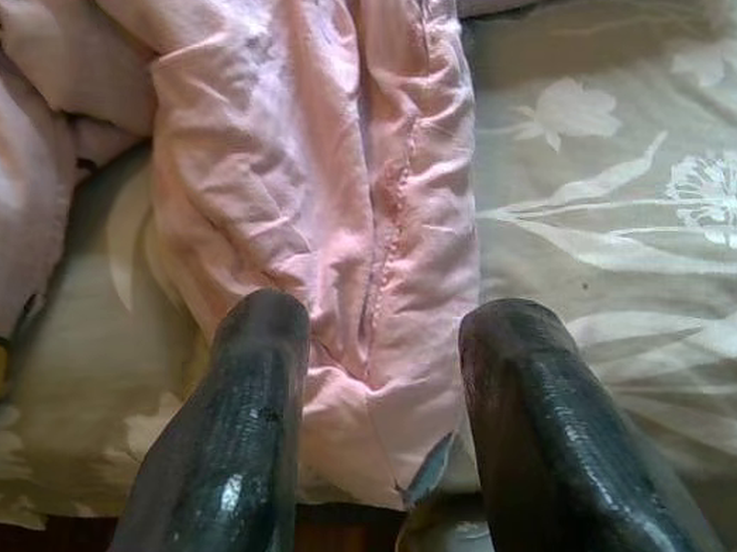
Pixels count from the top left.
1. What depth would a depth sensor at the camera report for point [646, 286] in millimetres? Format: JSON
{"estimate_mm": 270}
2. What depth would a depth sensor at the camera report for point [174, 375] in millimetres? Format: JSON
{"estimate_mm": 261}
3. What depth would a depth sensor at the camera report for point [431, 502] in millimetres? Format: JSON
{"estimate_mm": 280}
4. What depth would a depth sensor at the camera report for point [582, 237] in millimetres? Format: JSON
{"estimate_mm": 280}
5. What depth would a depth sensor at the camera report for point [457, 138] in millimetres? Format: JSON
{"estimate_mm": 253}
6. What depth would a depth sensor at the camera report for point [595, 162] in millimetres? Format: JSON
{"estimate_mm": 299}
